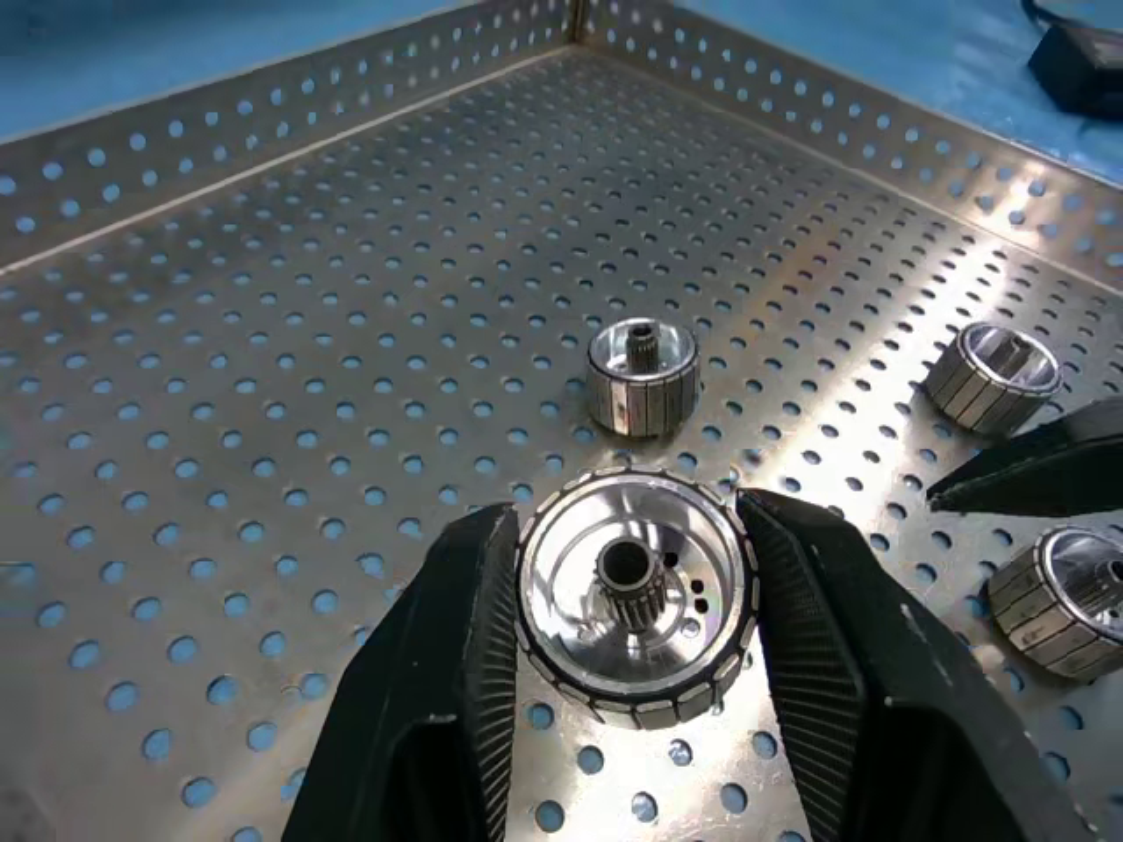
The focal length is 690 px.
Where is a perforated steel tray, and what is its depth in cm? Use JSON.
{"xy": [309, 358], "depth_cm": 23.2}
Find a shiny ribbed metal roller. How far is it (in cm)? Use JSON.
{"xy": [1058, 595], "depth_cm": 17.7}
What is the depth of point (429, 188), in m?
0.304
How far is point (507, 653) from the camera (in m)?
0.091
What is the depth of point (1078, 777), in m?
0.174
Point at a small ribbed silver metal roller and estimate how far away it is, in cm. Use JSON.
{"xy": [992, 378], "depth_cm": 23.1}
